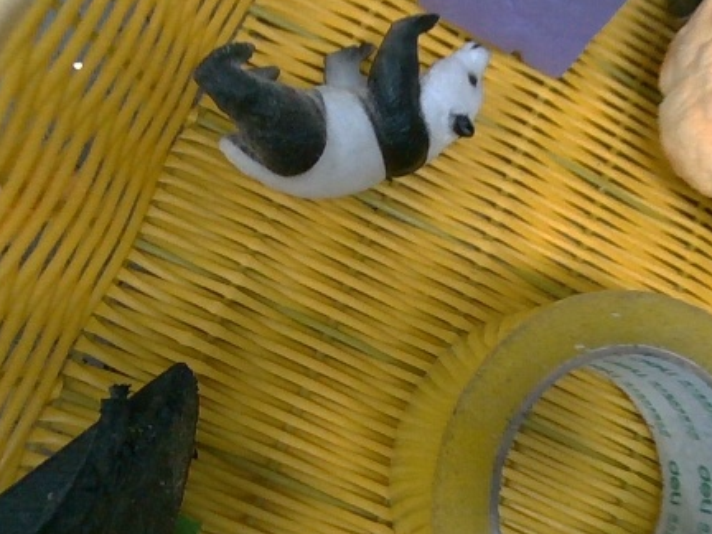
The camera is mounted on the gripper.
| deeper of the surface at (500, 348) and the surface at (572, 192) | The surface at (572, 192) |
| the surface at (688, 168) vs the surface at (2, 386) nearer | The surface at (2, 386) |
| the surface at (506, 279) z-depth | 8.3 inches |
| farther one between the surface at (56, 40) and the surface at (417, 134) | The surface at (417, 134) |
